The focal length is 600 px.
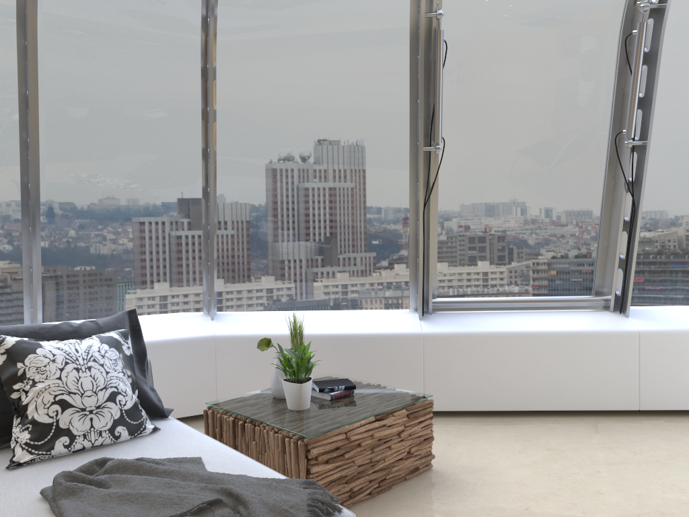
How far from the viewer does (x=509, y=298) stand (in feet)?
15.3

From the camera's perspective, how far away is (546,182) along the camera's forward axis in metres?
4.51

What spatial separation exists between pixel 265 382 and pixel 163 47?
2.51m

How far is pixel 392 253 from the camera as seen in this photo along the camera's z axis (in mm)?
4738

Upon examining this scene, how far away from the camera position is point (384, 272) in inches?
189

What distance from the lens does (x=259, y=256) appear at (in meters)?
4.80

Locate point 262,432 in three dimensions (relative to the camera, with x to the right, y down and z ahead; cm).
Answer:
(-41, 87, 298)

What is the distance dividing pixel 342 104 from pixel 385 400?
2.21 metres

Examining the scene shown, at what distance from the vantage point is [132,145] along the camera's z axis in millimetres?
4274

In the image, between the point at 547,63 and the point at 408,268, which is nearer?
the point at 547,63

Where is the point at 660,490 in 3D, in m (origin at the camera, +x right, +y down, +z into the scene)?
(1.63, 1.19, 3.07)

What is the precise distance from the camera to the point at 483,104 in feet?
14.3

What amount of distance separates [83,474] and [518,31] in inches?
149

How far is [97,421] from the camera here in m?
2.55

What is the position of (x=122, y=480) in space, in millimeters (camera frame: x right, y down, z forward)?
(-772, 772, 2077)

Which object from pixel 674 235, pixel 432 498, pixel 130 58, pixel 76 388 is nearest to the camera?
pixel 76 388

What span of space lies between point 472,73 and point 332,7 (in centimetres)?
110

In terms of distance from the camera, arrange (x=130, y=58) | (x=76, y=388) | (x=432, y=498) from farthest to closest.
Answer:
(x=130, y=58), (x=432, y=498), (x=76, y=388)

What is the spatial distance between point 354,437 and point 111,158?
267 cm

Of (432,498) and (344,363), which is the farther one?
(344,363)

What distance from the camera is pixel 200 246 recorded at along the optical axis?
15.6ft

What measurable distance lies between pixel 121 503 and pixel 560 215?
3.73 meters

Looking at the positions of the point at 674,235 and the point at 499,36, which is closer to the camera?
the point at 499,36
